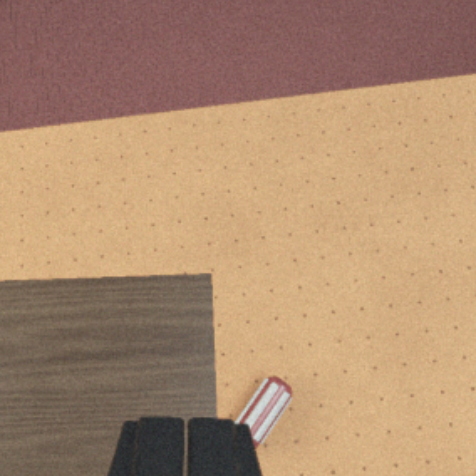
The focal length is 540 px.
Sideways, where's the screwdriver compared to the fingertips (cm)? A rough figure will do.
5 cm to the right.
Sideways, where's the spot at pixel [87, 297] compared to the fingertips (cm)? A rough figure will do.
8 cm to the left.
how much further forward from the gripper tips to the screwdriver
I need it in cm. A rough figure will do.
20 cm.
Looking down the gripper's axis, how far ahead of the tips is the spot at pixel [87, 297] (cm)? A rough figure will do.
27 cm.
